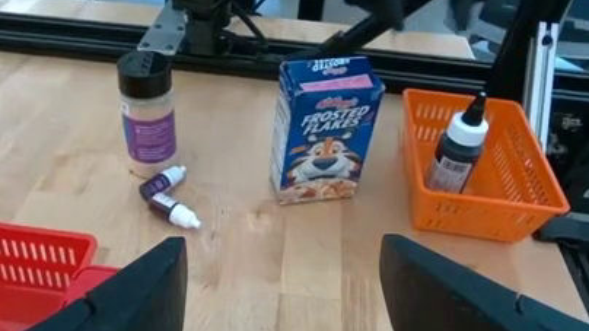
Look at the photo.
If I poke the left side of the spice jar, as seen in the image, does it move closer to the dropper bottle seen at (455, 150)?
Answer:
yes
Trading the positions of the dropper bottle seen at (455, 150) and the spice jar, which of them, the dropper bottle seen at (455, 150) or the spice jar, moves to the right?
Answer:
the spice jar
